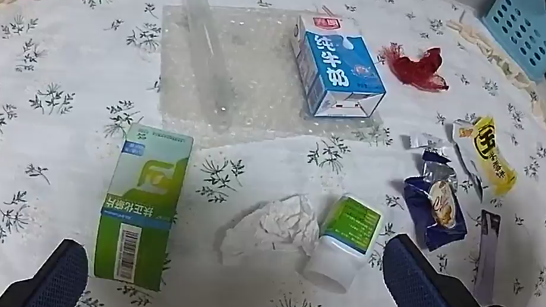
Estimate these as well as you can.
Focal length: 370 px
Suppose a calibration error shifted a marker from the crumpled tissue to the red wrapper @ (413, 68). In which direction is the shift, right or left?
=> right
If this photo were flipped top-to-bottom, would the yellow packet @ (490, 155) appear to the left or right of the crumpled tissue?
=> right
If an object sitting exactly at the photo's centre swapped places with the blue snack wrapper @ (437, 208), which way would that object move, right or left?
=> right
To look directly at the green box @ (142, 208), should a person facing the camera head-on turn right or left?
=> right
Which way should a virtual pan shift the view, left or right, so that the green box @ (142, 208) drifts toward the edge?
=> right
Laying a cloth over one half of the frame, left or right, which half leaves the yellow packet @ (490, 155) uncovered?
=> left
